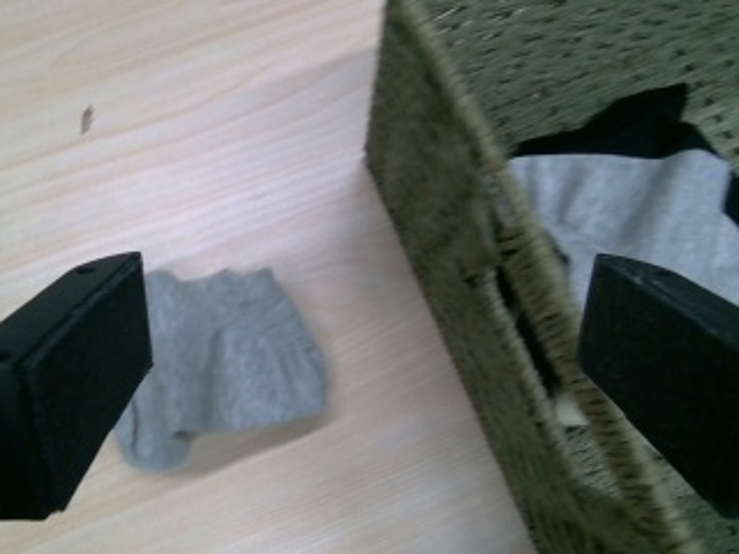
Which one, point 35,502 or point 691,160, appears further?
point 691,160

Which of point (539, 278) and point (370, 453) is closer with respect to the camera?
point (539, 278)

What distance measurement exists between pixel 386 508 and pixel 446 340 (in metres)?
0.08

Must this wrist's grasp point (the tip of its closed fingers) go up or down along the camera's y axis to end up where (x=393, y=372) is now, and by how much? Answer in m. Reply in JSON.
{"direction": "down", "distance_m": 0.044}

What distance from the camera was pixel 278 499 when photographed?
22.8 cm

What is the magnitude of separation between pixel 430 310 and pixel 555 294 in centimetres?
11.7

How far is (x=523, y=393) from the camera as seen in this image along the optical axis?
0.18 metres

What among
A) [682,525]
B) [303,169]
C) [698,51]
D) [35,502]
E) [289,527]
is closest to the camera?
[35,502]

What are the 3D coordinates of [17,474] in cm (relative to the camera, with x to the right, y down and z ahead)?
(-4.6, 2.6, 6.2)

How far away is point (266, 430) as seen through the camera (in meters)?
0.23

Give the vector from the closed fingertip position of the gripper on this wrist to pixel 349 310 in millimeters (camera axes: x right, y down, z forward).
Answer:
(-12, 15, 136)

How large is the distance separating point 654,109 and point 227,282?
0.760 ft

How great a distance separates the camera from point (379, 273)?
254mm

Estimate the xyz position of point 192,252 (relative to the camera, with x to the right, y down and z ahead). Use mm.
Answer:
(-89, -12, 247)

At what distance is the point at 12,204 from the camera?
0.24 m

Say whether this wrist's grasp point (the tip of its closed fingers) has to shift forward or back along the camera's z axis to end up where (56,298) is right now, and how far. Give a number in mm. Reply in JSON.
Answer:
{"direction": "back", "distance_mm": 37}

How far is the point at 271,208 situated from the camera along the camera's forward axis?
25.5 centimetres

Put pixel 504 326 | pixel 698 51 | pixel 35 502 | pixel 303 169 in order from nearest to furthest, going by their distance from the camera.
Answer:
pixel 35 502 < pixel 504 326 < pixel 303 169 < pixel 698 51

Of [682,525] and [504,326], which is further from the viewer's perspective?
[504,326]

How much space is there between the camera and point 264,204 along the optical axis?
0.26m

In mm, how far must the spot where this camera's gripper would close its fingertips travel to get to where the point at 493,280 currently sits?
79

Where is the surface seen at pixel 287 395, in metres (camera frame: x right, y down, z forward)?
(-0.039, 0.056, 0.232)

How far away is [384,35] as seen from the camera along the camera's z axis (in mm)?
171

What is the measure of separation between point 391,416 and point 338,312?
0.183ft

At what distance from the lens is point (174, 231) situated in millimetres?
248

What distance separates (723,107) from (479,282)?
0.676 ft

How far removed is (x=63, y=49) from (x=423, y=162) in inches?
8.62
